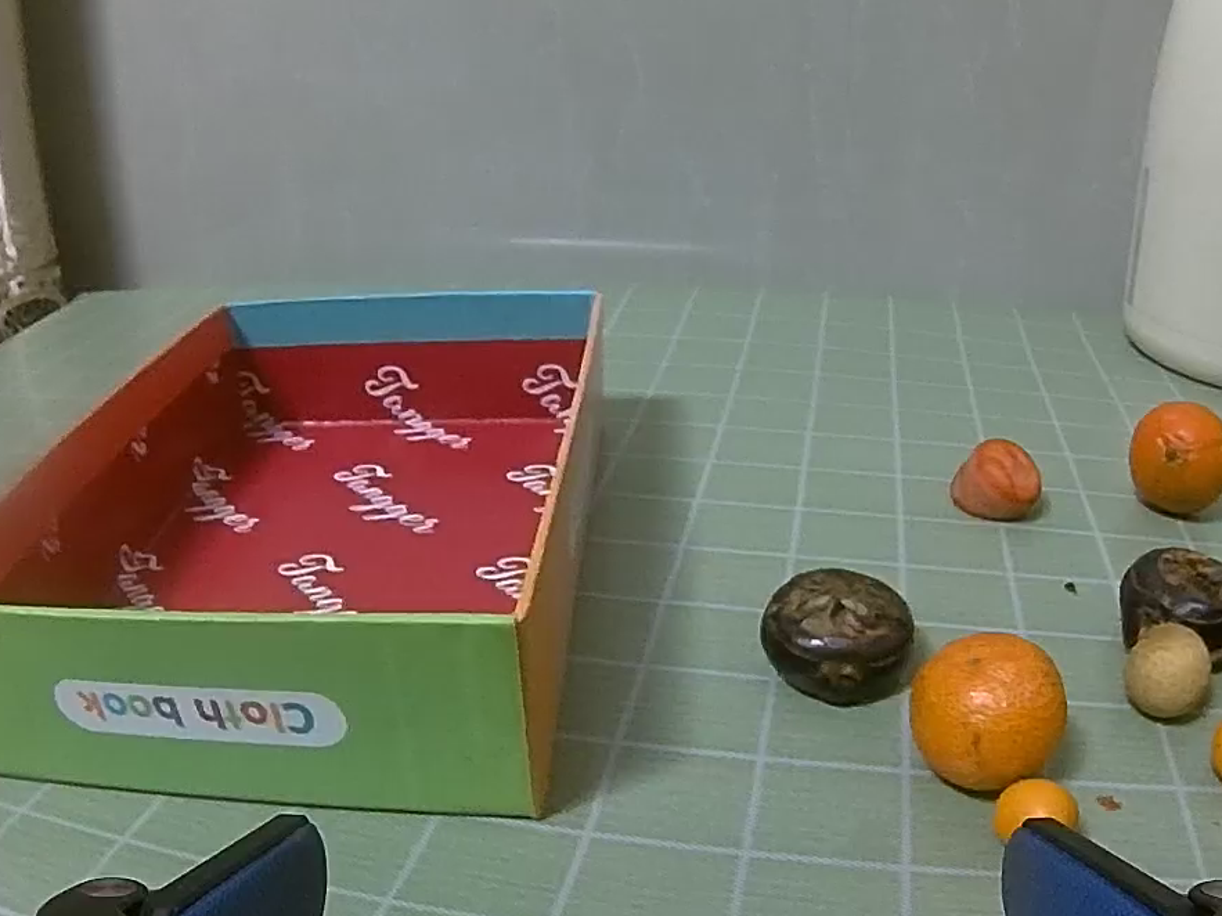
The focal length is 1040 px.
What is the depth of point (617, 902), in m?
0.22
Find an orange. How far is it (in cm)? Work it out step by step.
Position in the image: (987, 704)
Opposite edges: (914, 742), (1060, 679)
Size in pixels = √((1060 − 914)² + (742 − 679)²) = 159 px
Real size ≈ 3.9 cm
Distance from the camera = focal length × real size / size in pixels = 1040 × 3.9 / 159 = 25.5 cm
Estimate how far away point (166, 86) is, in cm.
64.3
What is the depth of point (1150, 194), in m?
0.48
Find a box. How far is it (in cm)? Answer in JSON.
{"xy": [295, 566], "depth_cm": 33.7}
